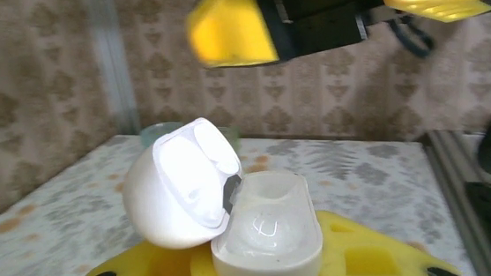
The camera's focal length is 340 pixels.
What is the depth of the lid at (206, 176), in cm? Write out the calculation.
Actual span ≈ 2.1 cm
Edge pixels: (172, 132), (230, 207)
Span in the image = sqrt((230 - 172)^2 + (207 - 132)^2) = 95 px
Distance from the camera = focal length * actual span / span in the image = 340 * 2.1 / 95 = 7.5 cm
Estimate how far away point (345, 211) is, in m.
0.506
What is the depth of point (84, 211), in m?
0.559
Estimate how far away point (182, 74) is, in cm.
83.2
